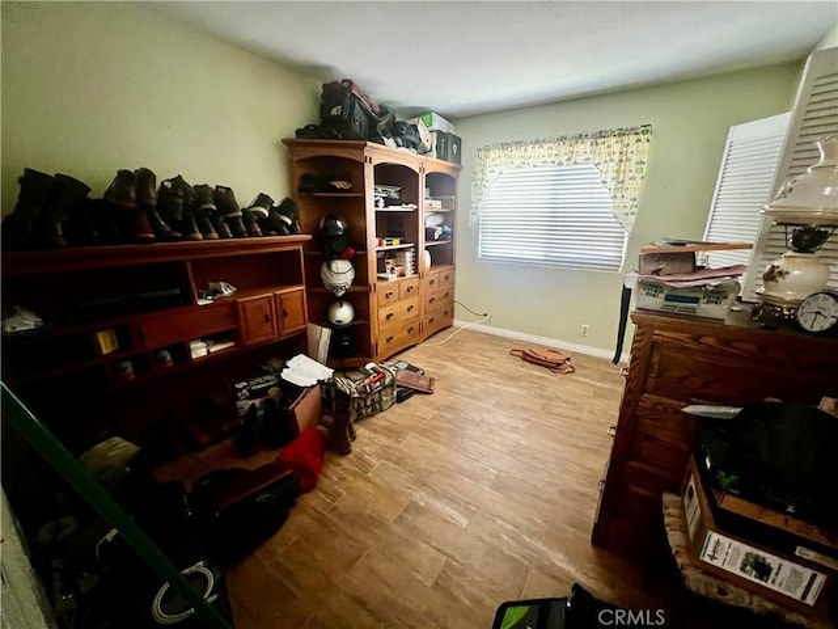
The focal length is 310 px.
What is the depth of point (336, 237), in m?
2.357
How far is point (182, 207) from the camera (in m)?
1.570
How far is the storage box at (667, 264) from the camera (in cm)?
114.4
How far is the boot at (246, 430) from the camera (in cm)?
178.2
